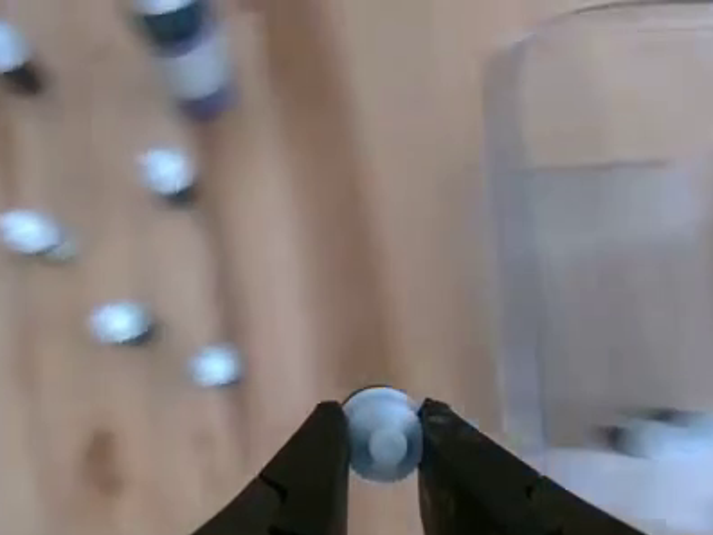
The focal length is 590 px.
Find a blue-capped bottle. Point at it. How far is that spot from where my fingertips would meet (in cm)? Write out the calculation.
Where the fingertips would meet: pixel (386, 425), depth ≈ 10.9 cm
Blue-capped bottle: pixel (179, 44), depth ≈ 24.0 cm
Forward = object depth - fingertip depth = 24.0 - 10.9 = 13.1 cm
Right of the fingertips ≈ -7.3 cm
Down from the fingertips ≈ -13.4 cm
Total distance = √(forward² + right² + down²) = √(13.1² + (-7.3)² + (-13.4)²) = 20.1 cm
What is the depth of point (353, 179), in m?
0.300
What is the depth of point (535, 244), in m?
0.299
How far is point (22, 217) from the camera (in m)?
0.251
